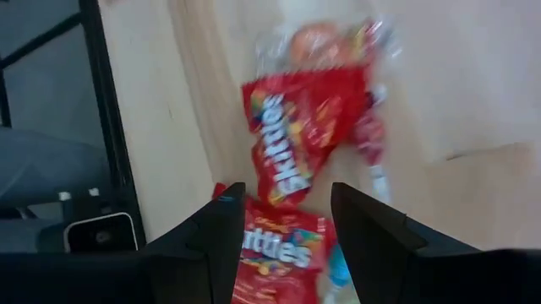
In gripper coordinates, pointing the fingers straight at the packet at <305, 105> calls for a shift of 0.008 metres right and 0.028 metres up.
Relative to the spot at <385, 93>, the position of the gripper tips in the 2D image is lower.
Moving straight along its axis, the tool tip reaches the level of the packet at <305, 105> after 0.042 metres.
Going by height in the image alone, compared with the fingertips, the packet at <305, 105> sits higher.
